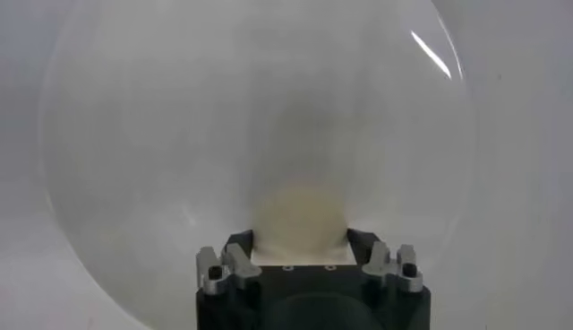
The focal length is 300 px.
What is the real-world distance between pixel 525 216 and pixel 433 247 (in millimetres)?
115

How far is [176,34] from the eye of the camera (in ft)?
0.660

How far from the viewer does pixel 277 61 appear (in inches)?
8.71

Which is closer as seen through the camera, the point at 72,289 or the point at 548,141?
the point at 72,289

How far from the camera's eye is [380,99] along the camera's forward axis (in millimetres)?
241

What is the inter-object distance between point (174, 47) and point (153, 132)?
61 millimetres

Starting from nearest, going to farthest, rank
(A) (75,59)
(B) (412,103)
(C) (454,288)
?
(A) (75,59)
(B) (412,103)
(C) (454,288)

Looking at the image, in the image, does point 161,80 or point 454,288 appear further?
point 454,288

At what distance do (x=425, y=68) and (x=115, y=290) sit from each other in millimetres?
285

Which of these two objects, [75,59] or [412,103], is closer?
[75,59]

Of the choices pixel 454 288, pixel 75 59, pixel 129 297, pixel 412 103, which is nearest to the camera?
pixel 75 59

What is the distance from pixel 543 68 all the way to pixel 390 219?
211mm

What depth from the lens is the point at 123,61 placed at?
0.635ft

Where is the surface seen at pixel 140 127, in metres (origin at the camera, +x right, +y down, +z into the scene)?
(-0.103, -0.030, 0.204)

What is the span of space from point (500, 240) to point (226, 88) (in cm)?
30.0

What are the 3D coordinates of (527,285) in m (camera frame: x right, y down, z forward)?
(0.250, 0.120, 0.305)

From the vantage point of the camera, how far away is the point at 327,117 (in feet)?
0.775

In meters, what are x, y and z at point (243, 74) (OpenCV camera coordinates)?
(-0.033, -0.070, 0.218)

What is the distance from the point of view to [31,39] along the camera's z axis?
0.635 ft

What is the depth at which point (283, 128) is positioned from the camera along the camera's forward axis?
0.229 meters

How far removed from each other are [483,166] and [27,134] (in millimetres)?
372

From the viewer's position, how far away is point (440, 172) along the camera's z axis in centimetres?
25.3

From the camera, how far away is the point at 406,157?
0.823ft
